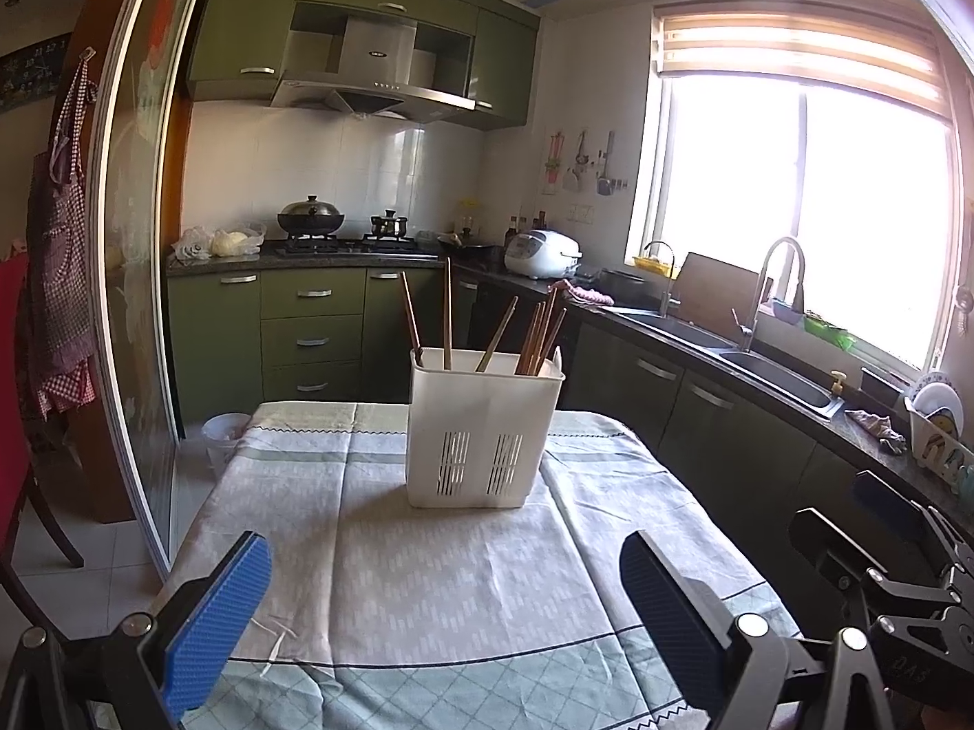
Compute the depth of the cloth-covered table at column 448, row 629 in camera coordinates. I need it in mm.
about 306 millimeters
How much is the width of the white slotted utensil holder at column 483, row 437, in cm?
about 13.5 centimeters
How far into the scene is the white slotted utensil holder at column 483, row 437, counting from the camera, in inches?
about 15.9 inches
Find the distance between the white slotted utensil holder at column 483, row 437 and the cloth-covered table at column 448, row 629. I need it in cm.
about 18.1 centimeters
